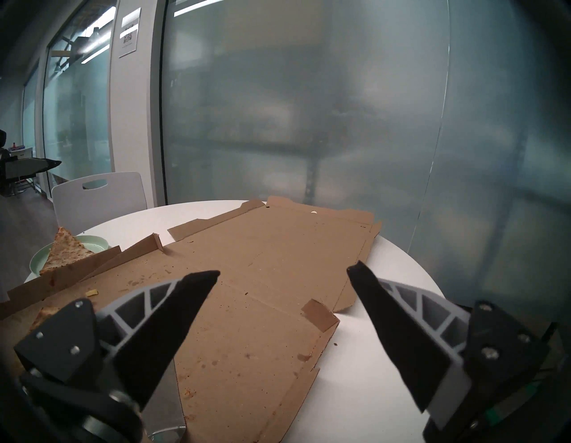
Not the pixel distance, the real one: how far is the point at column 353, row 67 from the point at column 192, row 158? Roughly 89.4 centimeters in a straight line.
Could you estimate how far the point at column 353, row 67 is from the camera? It's about 70.9 centimeters away.
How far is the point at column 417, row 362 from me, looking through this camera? Somewhere near 6.0 centimeters.
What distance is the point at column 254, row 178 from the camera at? About 103.2 centimeters from the camera.
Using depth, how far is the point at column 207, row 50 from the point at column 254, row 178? My estimate is 65.7 centimeters.
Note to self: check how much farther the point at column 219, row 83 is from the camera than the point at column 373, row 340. The point at column 219, row 83 sits 65.5 centimeters further back.
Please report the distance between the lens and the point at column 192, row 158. Maybe 115.8 centimeters.
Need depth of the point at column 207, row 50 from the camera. 92.5 centimeters, roughly.
